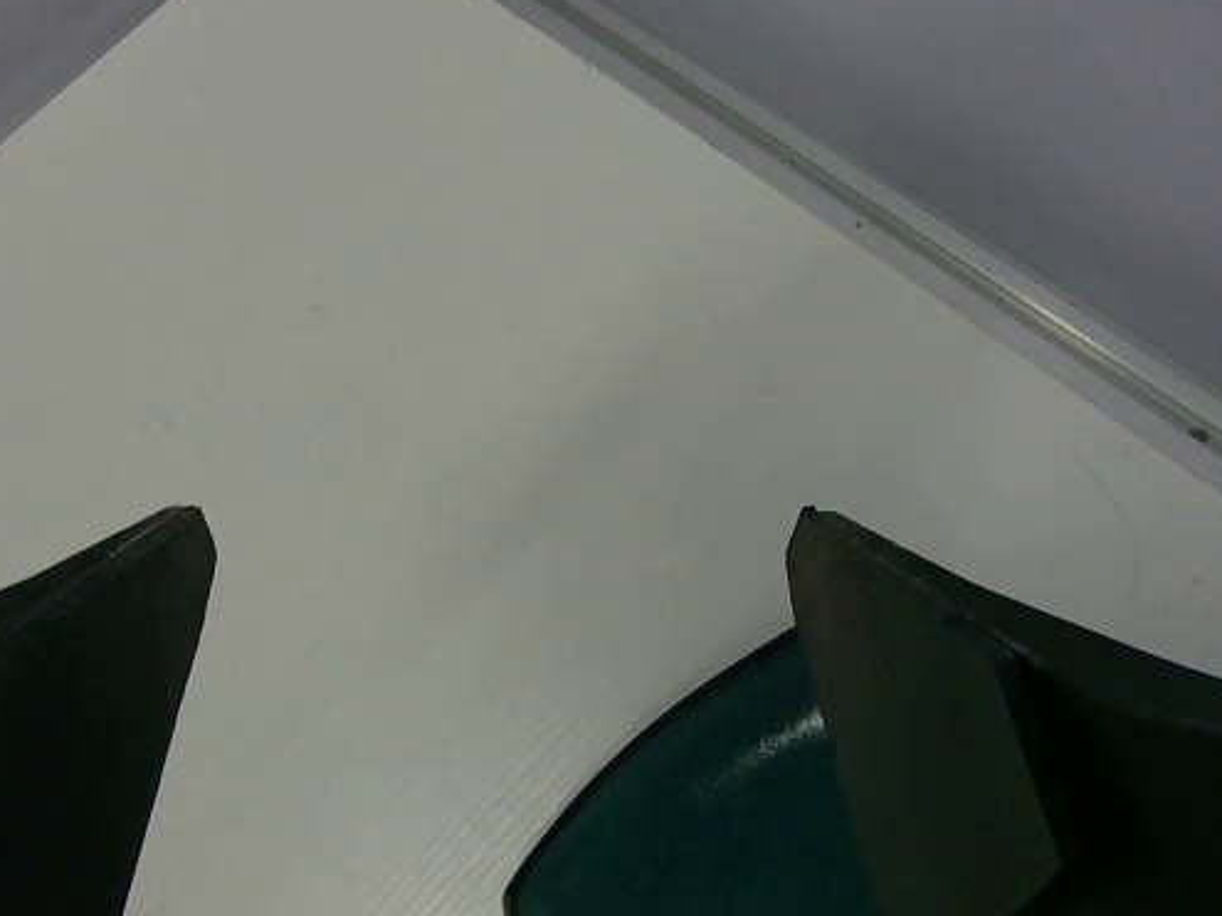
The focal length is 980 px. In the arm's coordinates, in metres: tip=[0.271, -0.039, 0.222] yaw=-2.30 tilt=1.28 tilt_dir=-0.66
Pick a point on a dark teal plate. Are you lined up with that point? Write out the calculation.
Dark teal plate: at (702, 872)
Going straight down, the gripper lands at: (652, 699)
Gap right in the image ≈ 0.014 m
Gap up in the image ≈ -0.056 m
Image right, in the arm's axes = (cos(yaw), sin(yaw)) = (cos(-2.30), sin(-2.30)) = (-0.666, -0.746)
Image up, in the arm's axes = (-sin(yaw), cos(yaw)) = (0.746, -0.666)
Move = gap right * image right + gap up * image up = 0.014 * (-0.666, -0.746) + (-0.056) * (0.746, -0.666) = (-0.051, 0.027) m
New position = tip + move = (0.271, -0.039) + (-0.051, 0.027) = (0.220, -0.012) m
Distance to move = sqrt((-0.051)^2 + 0.027^2) = 0.058 m
Lined up (within 0.02 m)? 0.058 >= 0.02, so no
